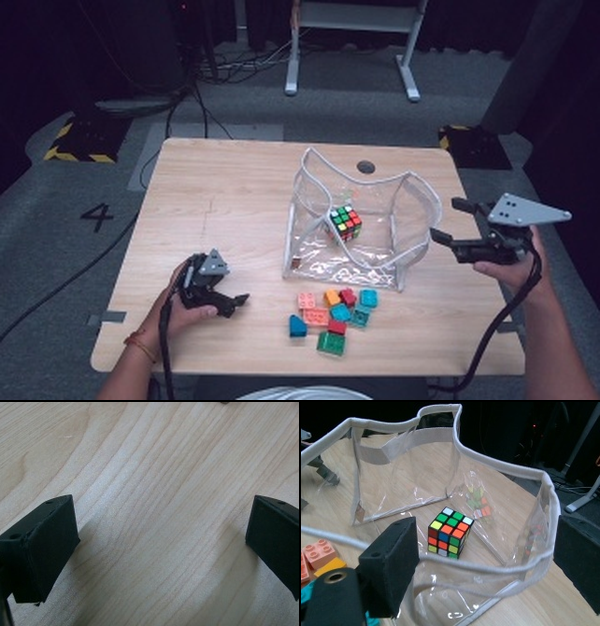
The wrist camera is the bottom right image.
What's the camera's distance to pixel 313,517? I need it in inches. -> 14.9 inches
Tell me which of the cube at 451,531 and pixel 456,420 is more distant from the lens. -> the cube at 451,531
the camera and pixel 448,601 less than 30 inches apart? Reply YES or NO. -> YES
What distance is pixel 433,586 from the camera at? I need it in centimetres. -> 30.6 centimetres
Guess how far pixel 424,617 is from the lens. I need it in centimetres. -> 27.3 centimetres
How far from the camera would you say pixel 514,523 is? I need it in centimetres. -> 43.3 centimetres
